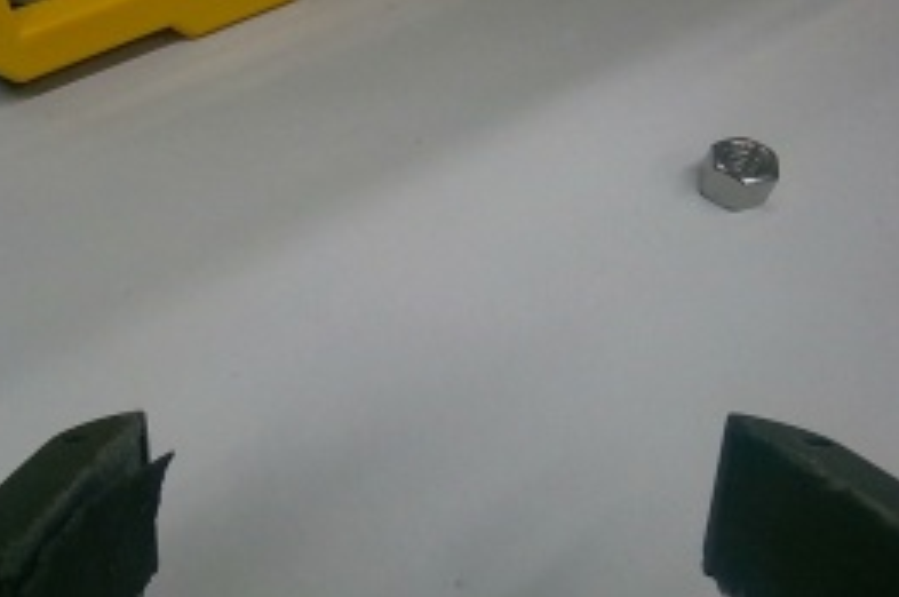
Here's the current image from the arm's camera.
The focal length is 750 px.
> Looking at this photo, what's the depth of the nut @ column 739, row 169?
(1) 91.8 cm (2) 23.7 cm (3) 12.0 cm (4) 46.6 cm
2
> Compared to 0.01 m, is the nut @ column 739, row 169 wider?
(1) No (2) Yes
2
